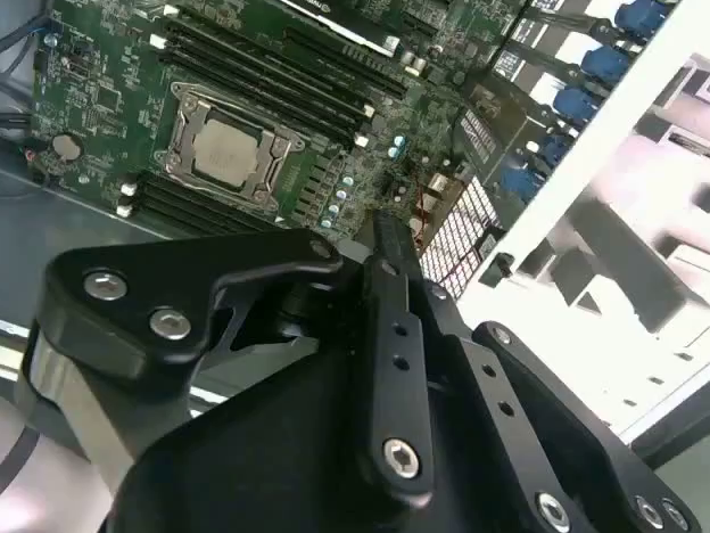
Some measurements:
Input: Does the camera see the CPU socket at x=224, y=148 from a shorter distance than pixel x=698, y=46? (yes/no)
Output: no
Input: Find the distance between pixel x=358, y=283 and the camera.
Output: 12.1 centimetres
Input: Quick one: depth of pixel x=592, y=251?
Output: 38.9 centimetres
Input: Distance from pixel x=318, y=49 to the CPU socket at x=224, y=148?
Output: 9.8 centimetres
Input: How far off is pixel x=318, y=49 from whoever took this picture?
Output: 30.2 centimetres
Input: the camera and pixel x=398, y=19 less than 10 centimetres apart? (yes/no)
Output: no
